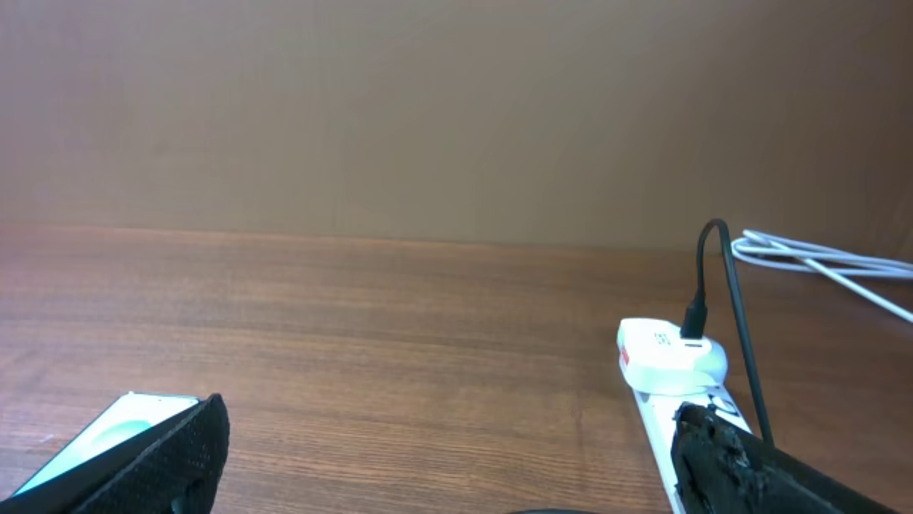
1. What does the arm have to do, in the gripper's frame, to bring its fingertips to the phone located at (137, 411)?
Left by 23.3 cm, down by 17.4 cm and forward by 18.6 cm.
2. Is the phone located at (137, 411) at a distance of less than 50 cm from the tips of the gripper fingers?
Yep.
